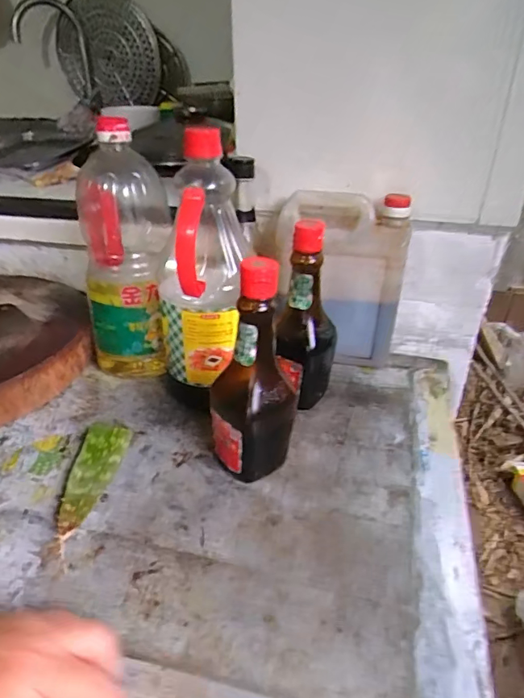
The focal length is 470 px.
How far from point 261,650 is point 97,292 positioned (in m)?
0.391

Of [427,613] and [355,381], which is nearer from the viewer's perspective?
[427,613]

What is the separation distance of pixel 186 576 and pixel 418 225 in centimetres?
47.3

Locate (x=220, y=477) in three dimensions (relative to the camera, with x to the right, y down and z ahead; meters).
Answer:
(-0.040, 0.124, 0.452)

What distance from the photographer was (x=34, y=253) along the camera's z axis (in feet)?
2.456

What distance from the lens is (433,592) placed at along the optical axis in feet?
1.192

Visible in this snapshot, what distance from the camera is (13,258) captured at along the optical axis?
765 mm

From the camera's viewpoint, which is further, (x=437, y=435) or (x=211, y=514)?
(x=437, y=435)

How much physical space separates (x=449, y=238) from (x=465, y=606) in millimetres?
412

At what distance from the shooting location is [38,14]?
154.9 cm

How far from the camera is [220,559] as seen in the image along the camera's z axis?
373 mm

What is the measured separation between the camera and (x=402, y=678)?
303mm

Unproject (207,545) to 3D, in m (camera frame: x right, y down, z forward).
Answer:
(-0.045, 0.161, 0.383)

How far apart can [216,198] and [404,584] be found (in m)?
0.382

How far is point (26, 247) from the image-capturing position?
0.746 metres

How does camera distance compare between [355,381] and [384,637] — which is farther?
[355,381]

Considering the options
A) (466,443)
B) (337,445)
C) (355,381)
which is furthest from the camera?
(466,443)

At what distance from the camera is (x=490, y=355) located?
5.554 ft

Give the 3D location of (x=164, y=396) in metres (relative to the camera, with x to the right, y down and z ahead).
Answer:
(-0.116, 0.056, 0.555)

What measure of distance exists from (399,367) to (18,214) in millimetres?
594

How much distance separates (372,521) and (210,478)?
0.505ft

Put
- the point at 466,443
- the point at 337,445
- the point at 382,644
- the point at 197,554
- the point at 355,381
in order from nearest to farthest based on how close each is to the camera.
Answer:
the point at 382,644, the point at 197,554, the point at 337,445, the point at 355,381, the point at 466,443

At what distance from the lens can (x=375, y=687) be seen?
29.7 cm
